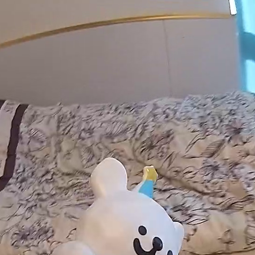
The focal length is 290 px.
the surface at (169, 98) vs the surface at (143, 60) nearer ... The surface at (169, 98)
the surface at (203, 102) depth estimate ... 0.9 metres
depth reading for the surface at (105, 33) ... 1.3 metres
